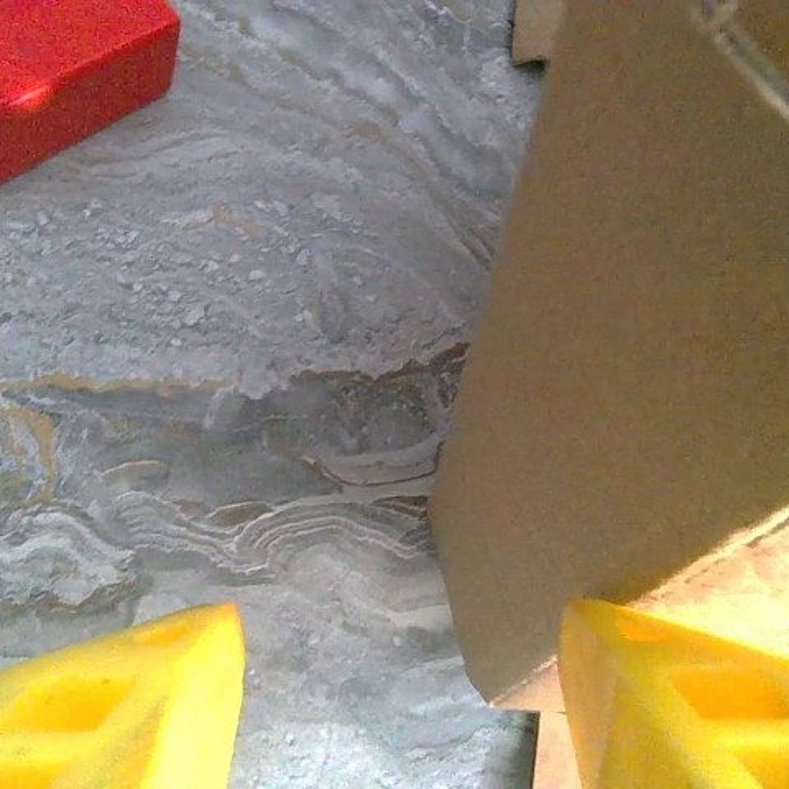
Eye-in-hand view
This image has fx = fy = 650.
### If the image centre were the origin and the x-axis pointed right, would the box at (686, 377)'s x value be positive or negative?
positive

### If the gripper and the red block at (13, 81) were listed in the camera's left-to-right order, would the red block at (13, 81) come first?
yes

